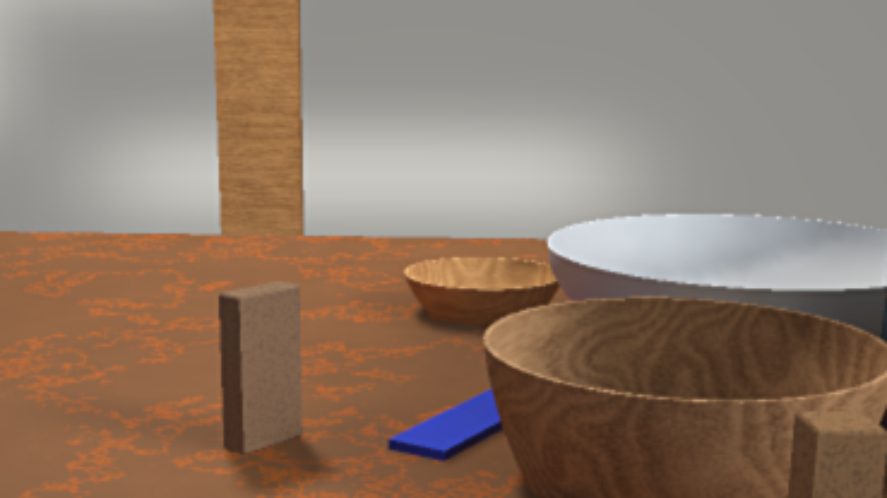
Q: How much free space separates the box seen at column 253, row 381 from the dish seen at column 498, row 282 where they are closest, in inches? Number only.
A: 7.4
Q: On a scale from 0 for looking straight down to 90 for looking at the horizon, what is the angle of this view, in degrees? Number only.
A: 79
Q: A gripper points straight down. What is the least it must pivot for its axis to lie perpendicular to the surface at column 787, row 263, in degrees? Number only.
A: 51
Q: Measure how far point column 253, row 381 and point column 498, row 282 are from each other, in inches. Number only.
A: 11.8
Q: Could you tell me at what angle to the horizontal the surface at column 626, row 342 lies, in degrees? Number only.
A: 75
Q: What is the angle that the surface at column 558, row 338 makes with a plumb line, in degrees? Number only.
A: 12
